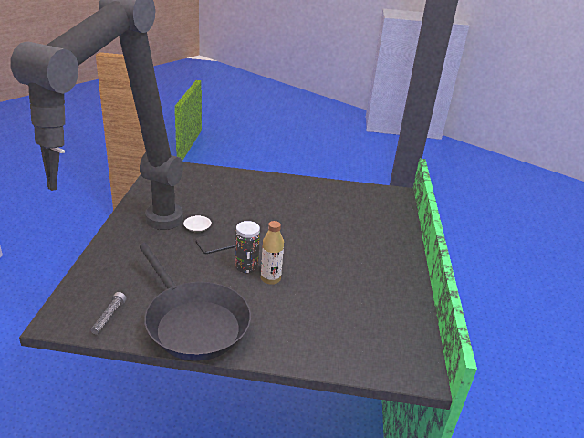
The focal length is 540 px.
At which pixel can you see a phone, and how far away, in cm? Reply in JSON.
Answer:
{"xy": [216, 242], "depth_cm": 153.3}

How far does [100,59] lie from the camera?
7.918ft

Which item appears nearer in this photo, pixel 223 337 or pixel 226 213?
pixel 223 337

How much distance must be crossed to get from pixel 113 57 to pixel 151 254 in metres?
1.394

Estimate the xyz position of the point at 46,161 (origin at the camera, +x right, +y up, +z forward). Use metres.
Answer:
(-0.518, 0.120, 1.117)

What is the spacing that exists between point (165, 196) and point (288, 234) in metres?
0.377

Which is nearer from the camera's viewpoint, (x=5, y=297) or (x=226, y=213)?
(x=226, y=213)

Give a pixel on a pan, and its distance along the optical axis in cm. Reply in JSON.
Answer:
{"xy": [194, 316], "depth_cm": 127.6}

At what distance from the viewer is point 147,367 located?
207.2 cm

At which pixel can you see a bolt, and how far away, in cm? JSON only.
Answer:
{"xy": [109, 312], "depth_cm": 123.6}

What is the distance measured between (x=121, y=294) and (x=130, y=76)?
0.528 meters

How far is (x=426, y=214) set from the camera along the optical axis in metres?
1.636

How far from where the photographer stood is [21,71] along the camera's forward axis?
1.016 metres

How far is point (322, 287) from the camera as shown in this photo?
4.634 ft

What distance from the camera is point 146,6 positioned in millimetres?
1201

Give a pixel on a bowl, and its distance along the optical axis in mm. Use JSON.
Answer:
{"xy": [197, 224], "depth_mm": 1612}

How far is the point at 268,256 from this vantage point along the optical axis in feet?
4.469

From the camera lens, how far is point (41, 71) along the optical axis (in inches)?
39.31

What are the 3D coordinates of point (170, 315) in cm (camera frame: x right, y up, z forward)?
(-28.9, -22.9, 127.2)

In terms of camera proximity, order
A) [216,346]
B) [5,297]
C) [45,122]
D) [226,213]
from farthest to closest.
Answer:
1. [5,297]
2. [226,213]
3. [216,346]
4. [45,122]

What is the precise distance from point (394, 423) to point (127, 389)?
96.6 centimetres
